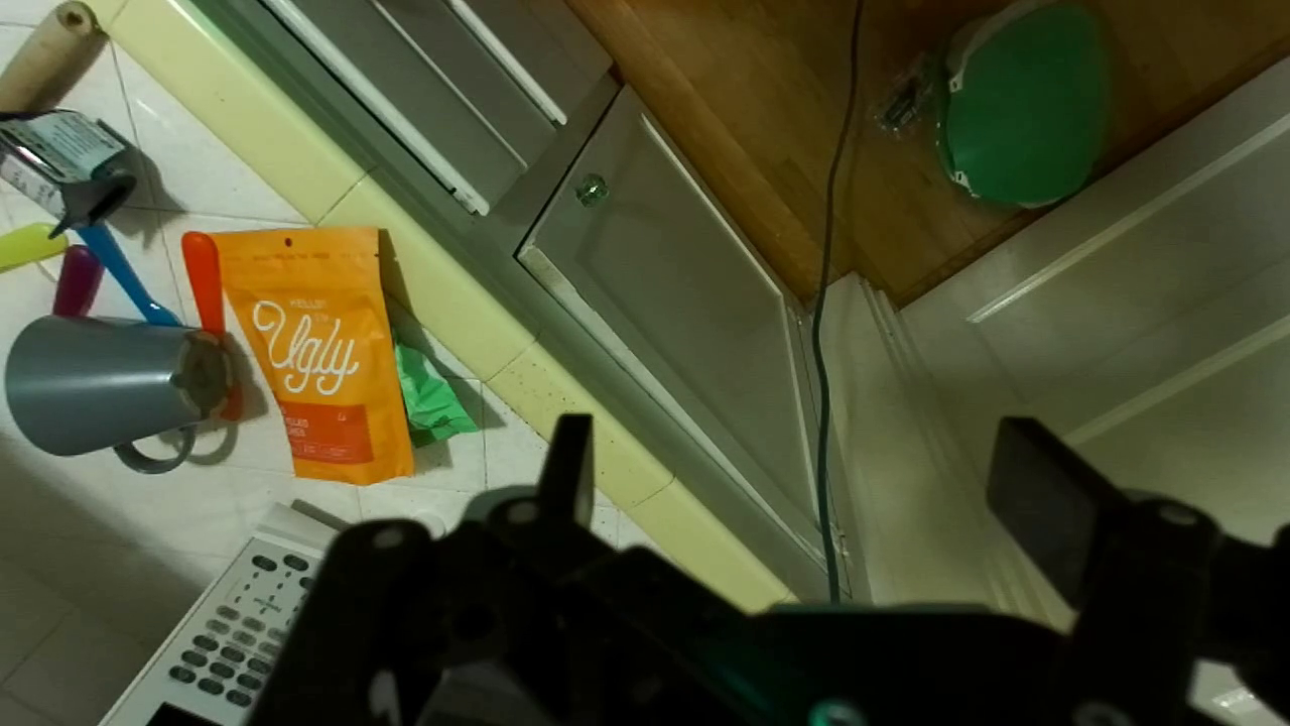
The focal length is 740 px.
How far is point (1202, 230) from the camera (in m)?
1.045
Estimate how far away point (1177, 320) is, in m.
0.965
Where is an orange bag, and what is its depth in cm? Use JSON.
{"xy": [320, 354], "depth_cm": 50.0}
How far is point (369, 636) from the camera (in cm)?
8.8
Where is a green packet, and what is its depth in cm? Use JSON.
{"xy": [431, 398], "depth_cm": 50.6}
